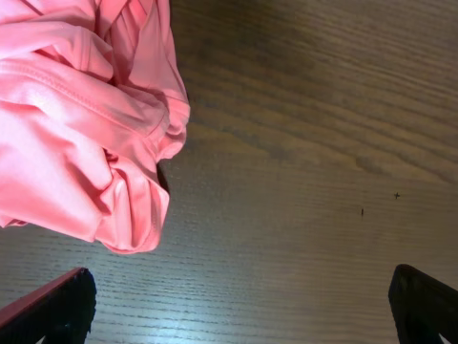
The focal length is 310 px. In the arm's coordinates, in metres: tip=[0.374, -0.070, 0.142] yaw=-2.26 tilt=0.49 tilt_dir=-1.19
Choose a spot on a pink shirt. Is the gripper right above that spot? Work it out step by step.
Pink shirt: at (58, 105)
Going straight down, the gripper lands at: (186, 208)
Error right in the image ≈ -0.077 m
Error up in the image ≈ 0.068 m
Image right, in the arm's axes = (cos(yaw), sin(yaw)) = (cos(-2.26), sin(-2.26)) = (-0.636, -0.772)
Image up, in the arm's axes = (-sin(yaw), cos(yaw)) = (0.772, -0.636)
Move = error right × image right + error up × image up = -0.077 × (-0.636, -0.772) + 0.068 × (0.772, -0.636) = (0.101, 0.016) m
Goal = tip + move = (0.374, -0.070) + (0.101, 0.016) = (0.475, -0.054) m
Distance to move = √(0.101² + 0.016²) = 0.102 m
Lined up (within 0.02 m)? 0.102 ≥ 0.02, so no
